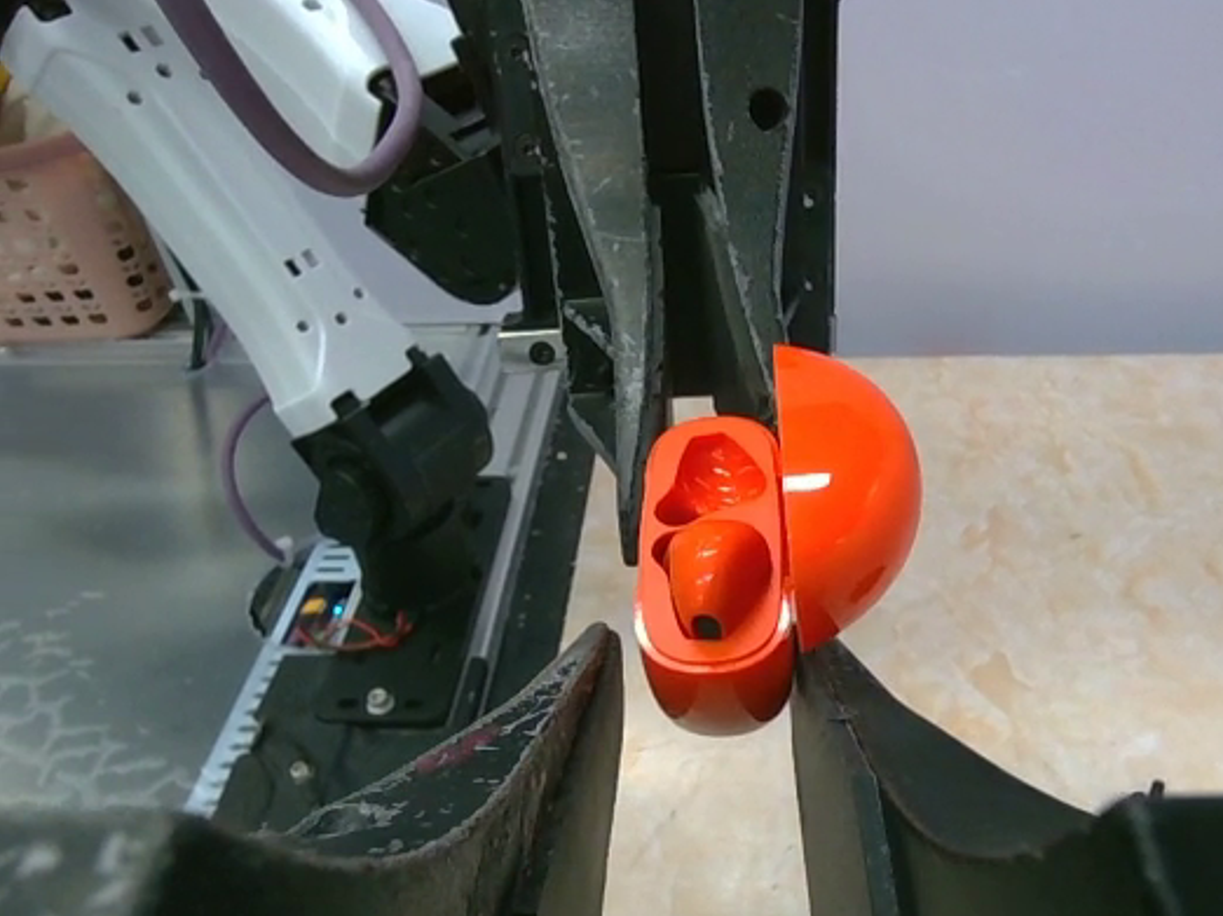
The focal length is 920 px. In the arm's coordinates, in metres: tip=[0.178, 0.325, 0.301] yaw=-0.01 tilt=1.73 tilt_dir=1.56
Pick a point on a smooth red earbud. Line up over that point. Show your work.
Smooth red earbud: pixel (704, 577)
Going straight down, the gripper lands: below the picture
Gap right in the picture ≈ -0.001 m
Gap up in the picture ≈ -0.013 m (measured in the arm's xy plane; from this camera angle, the point appears above the landing spot)
Picture right, in the arm's axes = (cos(yaw), sin(yaw)) = (cos(-0.01), sin(-0.01)) = (1.000, -0.010)
Picture up, in the arm's axes = (-sin(yaw), cos(yaw)) = (0.010, 1.000)
Move = gap right × picture right + gap up × picture up = -0.001 × (1.000, -0.010) + (-0.013) × (0.010, 1.000) = (-0.001, -0.013) m
New position = tip + move = (0.178, 0.325) + (-0.001, -0.013) = (0.177, 0.312) m
Length of the move = √((-0.001)² + (-0.013)²) = 0.013 m
Lined up to begin with (within 0.02 m)? 0.013 < 0.02, so yes
